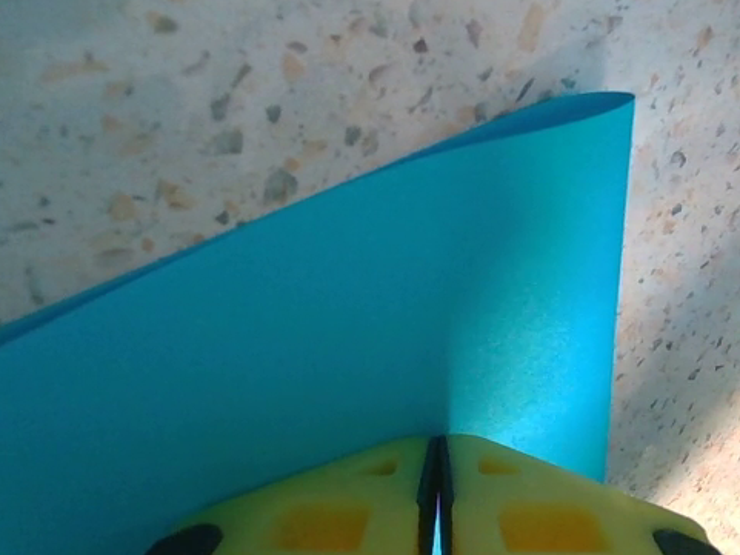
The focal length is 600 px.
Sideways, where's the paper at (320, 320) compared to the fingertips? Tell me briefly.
About 1.3 centimetres left, I think.

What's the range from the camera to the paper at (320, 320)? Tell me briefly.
Maybe 6.7 centimetres.

